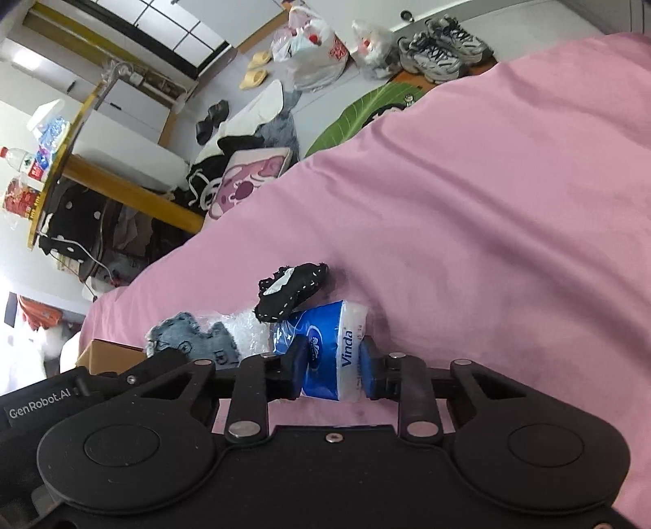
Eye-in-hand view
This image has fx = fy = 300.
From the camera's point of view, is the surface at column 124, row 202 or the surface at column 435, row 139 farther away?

The surface at column 124, row 202

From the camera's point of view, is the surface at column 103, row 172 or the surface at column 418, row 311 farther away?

The surface at column 103, row 172

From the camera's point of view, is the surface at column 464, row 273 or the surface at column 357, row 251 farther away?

The surface at column 357, row 251

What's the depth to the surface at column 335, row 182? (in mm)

217 mm

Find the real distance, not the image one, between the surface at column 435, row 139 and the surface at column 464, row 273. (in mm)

88 mm

